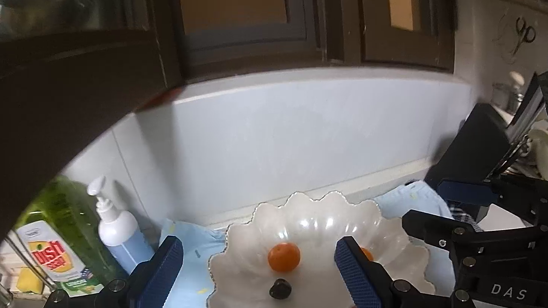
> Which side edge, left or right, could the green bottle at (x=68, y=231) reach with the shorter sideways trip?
left
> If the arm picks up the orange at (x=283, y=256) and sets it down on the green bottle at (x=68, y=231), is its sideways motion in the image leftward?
yes
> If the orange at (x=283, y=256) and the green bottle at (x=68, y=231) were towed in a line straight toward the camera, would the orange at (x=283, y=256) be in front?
no
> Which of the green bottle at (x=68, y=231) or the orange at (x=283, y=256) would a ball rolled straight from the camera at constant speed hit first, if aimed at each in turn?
the green bottle
